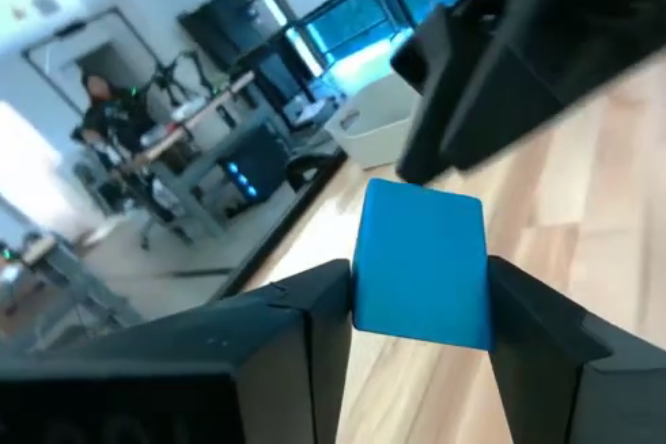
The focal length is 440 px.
**Question:** Looking at the small blue block at (420, 242), how wide is it?
1: 5.0 cm 2: 8.6 cm 3: 2.9 cm 4: 1.7 cm
**Answer:** 3

**Question:** From where this photo was taken, how far away is the small blue block at (420, 242)?
1: 20.8 cm 2: 10.0 cm 3: 43.6 cm
**Answer:** 2

